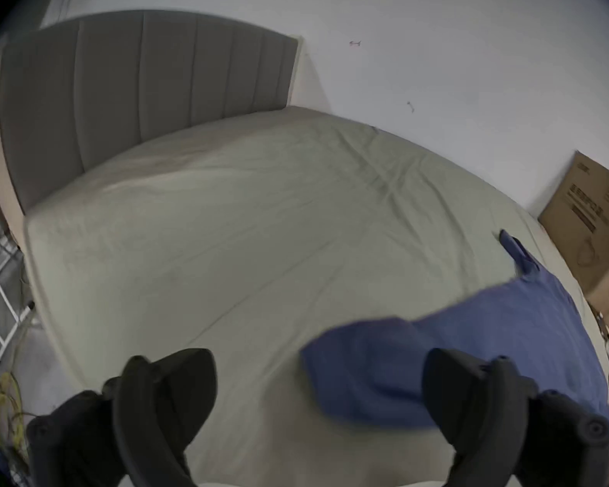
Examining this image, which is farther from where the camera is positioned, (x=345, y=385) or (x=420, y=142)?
(x=420, y=142)

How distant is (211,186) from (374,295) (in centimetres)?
25.9

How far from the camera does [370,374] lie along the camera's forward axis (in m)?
0.131

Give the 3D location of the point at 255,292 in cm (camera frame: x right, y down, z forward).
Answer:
(-4.2, 4.2, 18.1)

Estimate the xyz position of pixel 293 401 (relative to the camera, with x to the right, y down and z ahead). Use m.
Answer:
(-0.009, 0.104, 0.120)

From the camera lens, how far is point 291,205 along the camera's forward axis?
0.285 m

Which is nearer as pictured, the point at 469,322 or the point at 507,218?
the point at 469,322

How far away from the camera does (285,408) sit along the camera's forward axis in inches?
4.56

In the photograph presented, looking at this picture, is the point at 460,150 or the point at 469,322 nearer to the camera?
the point at 469,322

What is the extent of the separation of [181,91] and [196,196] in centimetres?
41.9

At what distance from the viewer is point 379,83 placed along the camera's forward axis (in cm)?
81.0

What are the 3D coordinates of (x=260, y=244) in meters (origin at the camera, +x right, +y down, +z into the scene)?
(-0.046, 0.001, 0.225)

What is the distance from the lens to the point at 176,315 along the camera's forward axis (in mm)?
150

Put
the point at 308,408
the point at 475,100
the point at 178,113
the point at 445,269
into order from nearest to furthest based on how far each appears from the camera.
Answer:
the point at 308,408 < the point at 445,269 < the point at 178,113 < the point at 475,100

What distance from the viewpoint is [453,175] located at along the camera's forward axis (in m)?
0.631

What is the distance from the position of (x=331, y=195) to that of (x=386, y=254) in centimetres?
13.0

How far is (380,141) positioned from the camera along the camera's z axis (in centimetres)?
69.7

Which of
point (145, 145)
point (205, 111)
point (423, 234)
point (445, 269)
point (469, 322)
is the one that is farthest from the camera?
point (205, 111)

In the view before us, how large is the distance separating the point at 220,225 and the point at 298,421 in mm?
204

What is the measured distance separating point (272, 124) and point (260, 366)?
662 millimetres

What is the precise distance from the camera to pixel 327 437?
4.07 inches

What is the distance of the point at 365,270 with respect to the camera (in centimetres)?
22.2

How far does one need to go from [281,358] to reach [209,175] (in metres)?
0.288
